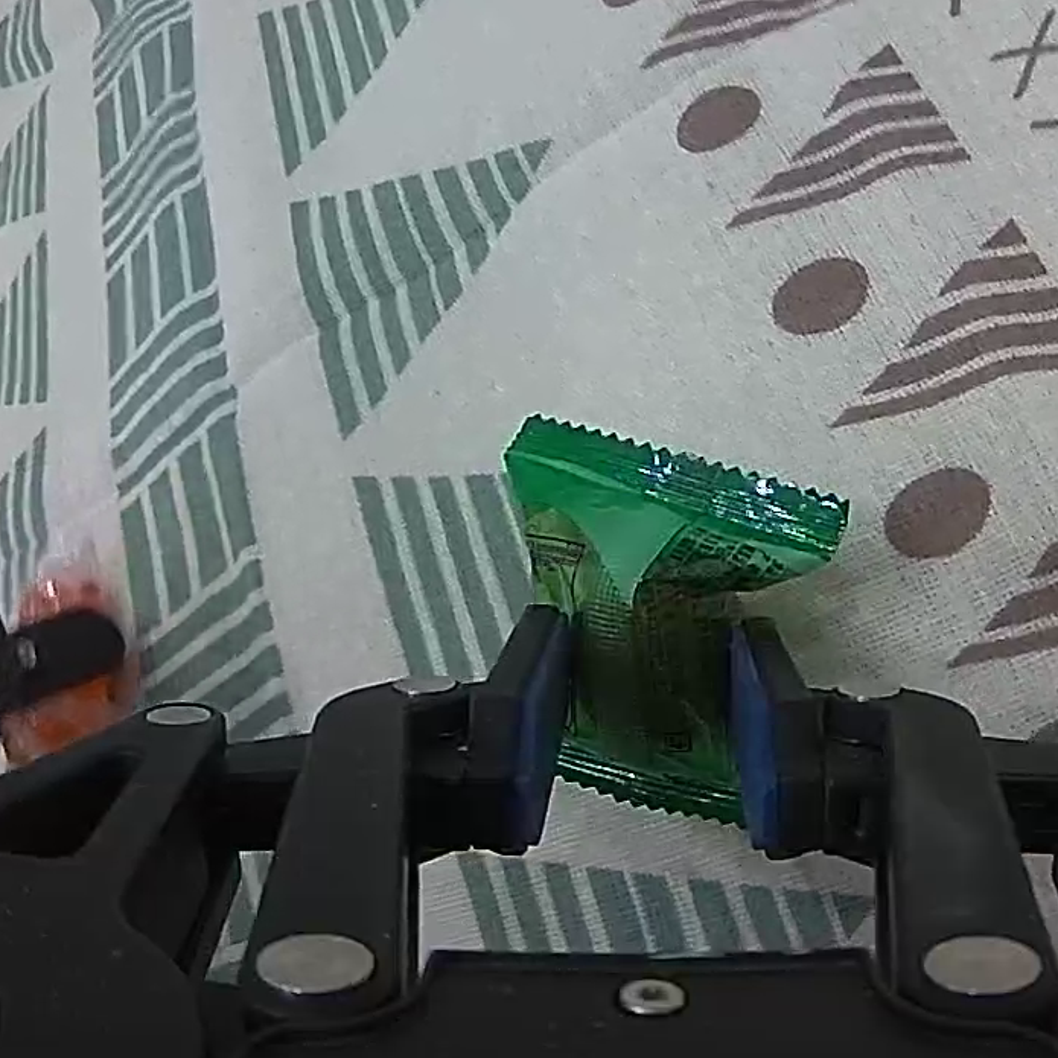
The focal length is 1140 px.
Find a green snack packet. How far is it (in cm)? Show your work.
Pixel: (667, 565)
Edge pixels: (593, 787), (685, 454)
Apparent size = sqrt((685 - 593)^2 + (787 - 454)^2) = 345 px
True size ≈ 4.3 cm
Depth = focal length * true size / apparent size = 1140 * 4.3 / 345 = 14.2 cm
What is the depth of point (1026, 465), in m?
0.171
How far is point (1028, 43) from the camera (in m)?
0.197
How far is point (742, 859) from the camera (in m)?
0.167
